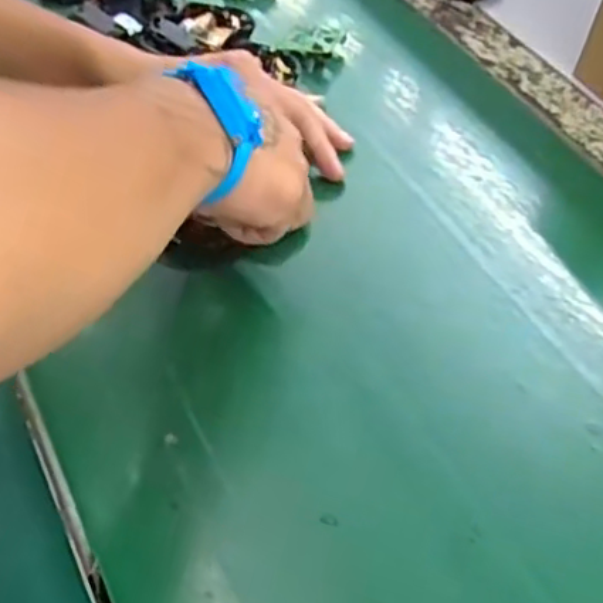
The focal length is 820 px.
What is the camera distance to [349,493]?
0.39 meters

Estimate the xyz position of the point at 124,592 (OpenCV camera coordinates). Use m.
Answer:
(-0.079, 0.130, 0.357)

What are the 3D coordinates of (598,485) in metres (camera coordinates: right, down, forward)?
(0.147, 0.092, 0.410)

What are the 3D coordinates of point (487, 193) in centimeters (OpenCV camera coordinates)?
(12.2, -7.0, 55.1)

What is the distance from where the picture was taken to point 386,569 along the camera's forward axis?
0.37 meters

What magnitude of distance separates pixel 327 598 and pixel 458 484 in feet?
0.28

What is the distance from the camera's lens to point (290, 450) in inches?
15.91

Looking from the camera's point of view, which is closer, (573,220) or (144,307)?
(144,307)

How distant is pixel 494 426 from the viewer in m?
0.43

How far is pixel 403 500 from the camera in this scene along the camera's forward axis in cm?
38.9

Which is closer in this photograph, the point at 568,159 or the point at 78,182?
the point at 78,182

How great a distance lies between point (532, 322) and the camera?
1.565ft

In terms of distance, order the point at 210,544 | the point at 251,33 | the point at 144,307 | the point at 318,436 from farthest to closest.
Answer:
the point at 251,33
the point at 144,307
the point at 318,436
the point at 210,544

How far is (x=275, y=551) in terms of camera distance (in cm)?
37.2

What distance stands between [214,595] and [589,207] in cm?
34.7

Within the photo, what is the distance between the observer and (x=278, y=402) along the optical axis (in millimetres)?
427

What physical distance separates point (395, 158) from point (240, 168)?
0.23 meters

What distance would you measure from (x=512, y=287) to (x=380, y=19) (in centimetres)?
31.9

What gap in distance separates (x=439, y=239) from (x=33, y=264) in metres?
0.34

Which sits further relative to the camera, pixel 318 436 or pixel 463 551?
pixel 318 436

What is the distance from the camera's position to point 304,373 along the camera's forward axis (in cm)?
44.4

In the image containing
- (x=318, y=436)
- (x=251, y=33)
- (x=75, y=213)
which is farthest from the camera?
(x=251, y=33)

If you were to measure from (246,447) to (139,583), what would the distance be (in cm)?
8.3
